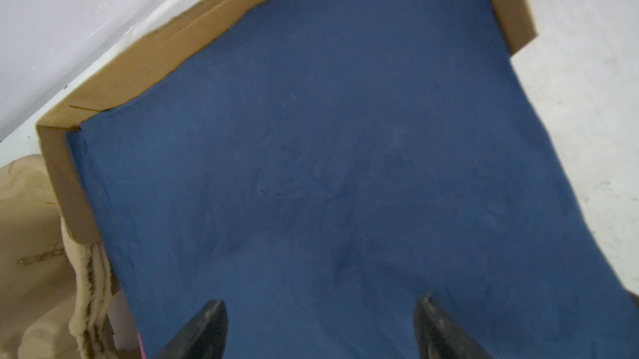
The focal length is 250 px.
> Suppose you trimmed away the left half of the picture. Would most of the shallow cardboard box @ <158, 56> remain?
no
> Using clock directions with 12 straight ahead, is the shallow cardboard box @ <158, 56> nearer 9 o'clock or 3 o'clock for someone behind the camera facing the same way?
9 o'clock
